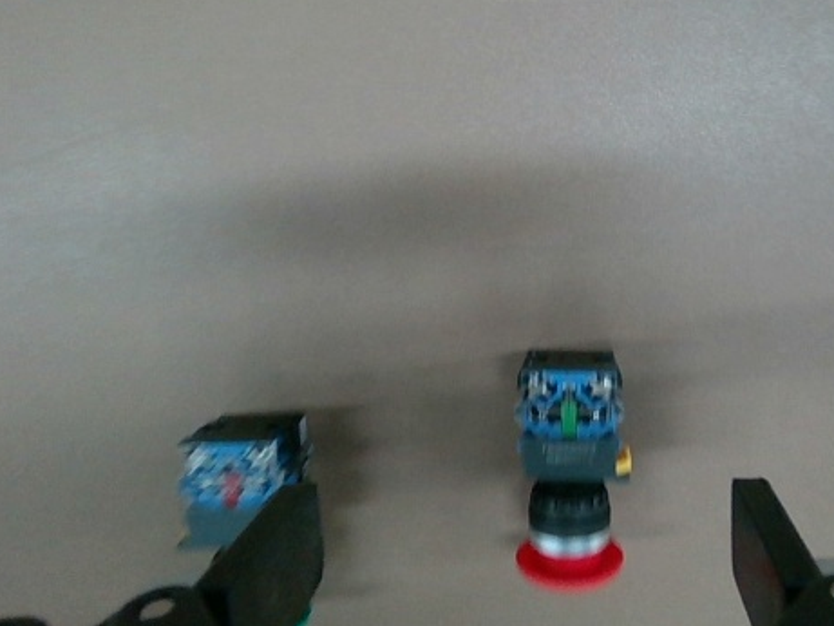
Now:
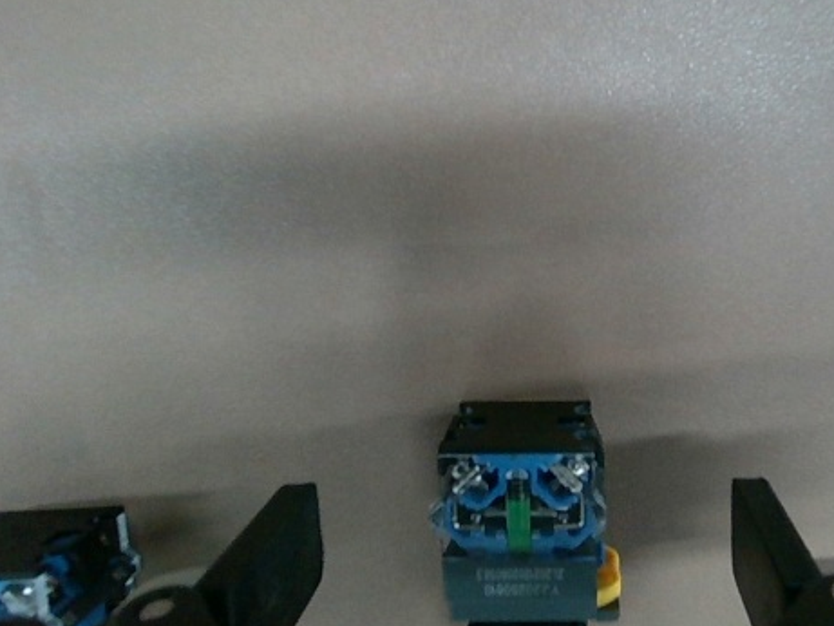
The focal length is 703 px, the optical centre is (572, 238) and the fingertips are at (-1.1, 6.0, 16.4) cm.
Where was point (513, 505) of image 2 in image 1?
[566, 407]
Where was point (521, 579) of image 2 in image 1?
[569, 453]
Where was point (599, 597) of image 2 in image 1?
[617, 469]
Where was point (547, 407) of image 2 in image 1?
[586, 354]
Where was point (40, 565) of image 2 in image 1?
[270, 436]
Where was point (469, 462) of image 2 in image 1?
[538, 378]
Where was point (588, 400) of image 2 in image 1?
[613, 350]
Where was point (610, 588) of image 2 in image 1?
[624, 464]
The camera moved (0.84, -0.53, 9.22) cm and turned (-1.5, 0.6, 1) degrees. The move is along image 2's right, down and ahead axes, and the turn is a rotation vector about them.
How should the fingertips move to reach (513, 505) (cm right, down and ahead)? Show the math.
In image 1: (566, 407)
Lens distortion: small
With the camera's turn undone = (566, 407) rotated by (1.5, -0.6, -1) degrees = (561, 388)
Parallax in y = 388 - 505 = -117 px
Pixels from centre = 388 - 238 = 150 px
Depth = (focal length * move down - pixels from centre * move ahead) / parallax = (703 * (-0.53) - 150 * 9.22) / (-117) = (-372.59 - 1383) / (-117) = -1755.59 / (-117) = 15.0 cm
Right of the camera = (x - centre x) * depth / focal length = (513 - 572) * 15.0 / 703 = -1.3 cm
Down from the camera = (y - centre y) * depth / focal length = (505 - 238) * 15.0 / 703 = 5.7 cm
Offset = (right, down, depth) - fingertips = (-1.3, 5.7, 15.0) - (-1.1, 6.0, 16.4) = (-0.2, -0.3, -1.4) cm
If I closed now, would that point be between the fingertips? yes
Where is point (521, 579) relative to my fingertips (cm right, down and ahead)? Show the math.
In image 1: (569, 453)
Lens distortion: small
With the camera's turn undone = (569, 453) rotated by (1.5, -0.6, -1) degrees = (565, 433)
Parallax in y = 433 - 579 = -146 px
Pixels from centre = 433 - 238 = 195 px
Depth = (focal length * move down - pixels from centre * move ahead) / parallax = (703 * (-0.53) - 195 * 9.22) / (-146) = (-372.59 - 1797.9) / (-146) = -2170.49 / (-146) = 14.9 cm
Right of the camera = (x - centre x) * depth / focal length = (521 - 572) * 14.9 / 703 = -1.1 cm
Down from the camera = (y - centre y) * depth / focal length = (579 - 238) * 14.9 / 703 = 7.2 cm
Offset = (right, down, depth) - fingertips = (-1.1, 7.2, 14.9) - (-1.1, 6.0, 16.4) = (0.0, 1.2, -1.5) cm
If I closed now, would that point be between the fingertips? maybe
